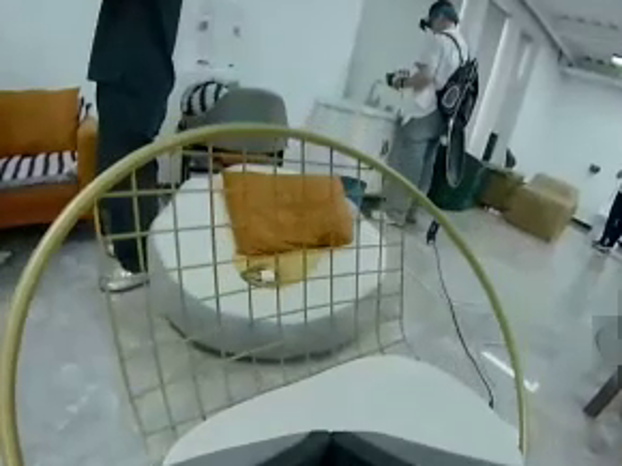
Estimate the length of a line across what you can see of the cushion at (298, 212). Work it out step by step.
True size ~ 51.4 cm
Endpoints: (228, 212), (350, 212)
Size in pixels = 350 - 228 = 122 px
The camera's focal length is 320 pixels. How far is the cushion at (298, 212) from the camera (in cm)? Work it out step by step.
Distance = focal length * true size / size in pixels = 320 * 51.4 / 122 = 134.8 cm
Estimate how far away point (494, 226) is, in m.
3.197
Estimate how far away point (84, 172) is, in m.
1.176
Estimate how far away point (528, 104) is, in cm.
417.0
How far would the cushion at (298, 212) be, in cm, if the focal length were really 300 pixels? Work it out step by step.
Distance = focal length * true size / size in pixels = 300 * 51.4 / 122 = 126.4 cm
